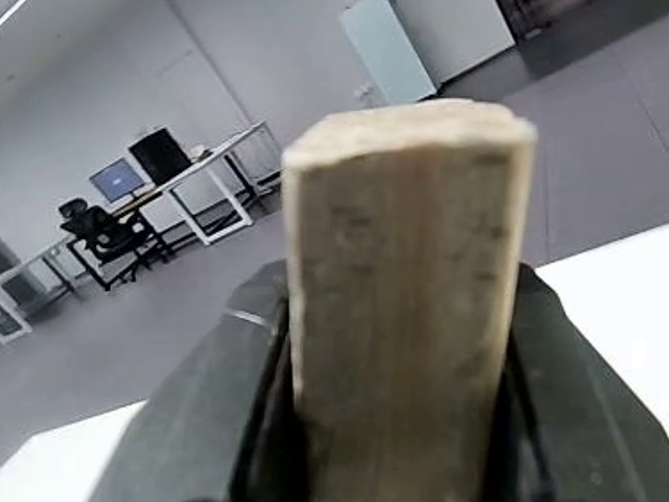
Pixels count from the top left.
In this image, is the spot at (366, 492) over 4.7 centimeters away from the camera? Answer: yes
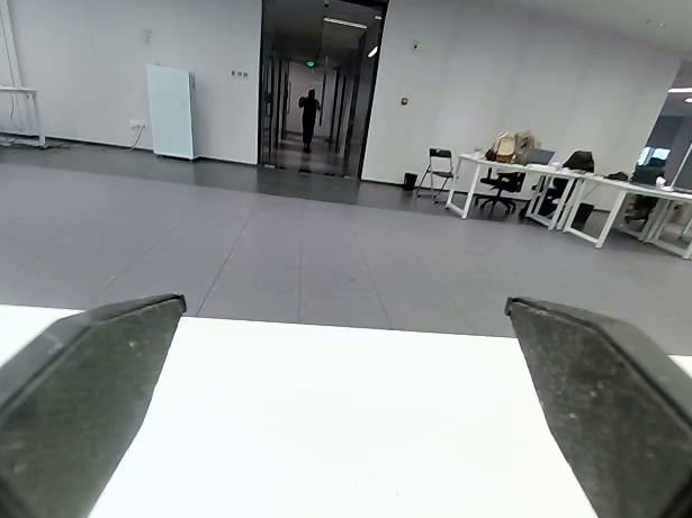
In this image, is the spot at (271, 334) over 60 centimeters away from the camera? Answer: no
